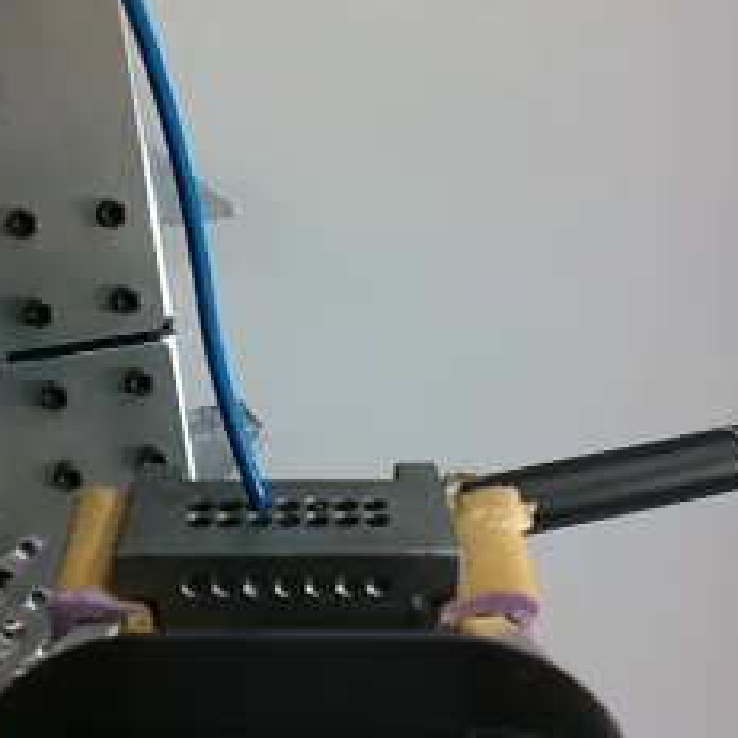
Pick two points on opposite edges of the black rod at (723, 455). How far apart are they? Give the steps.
Real span ≈ 2.8 cm
Edge pixels: (718, 431), (730, 490)
Span in pixels = sqrt((730 - 718)^2 + (490 - 431)^2) = 60 px
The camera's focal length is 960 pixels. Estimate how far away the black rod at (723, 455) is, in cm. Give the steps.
Depth = focal length * real span / span in pixels = 960 * 2.8 / 60 = 44.8 cm
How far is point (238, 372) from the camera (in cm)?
38.7
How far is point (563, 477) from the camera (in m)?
0.429
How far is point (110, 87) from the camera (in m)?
0.323
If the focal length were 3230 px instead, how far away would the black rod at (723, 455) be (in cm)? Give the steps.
Depth = focal length * real span / span in pixels = 3230 * 2.8 / 60 = 150.7 cm
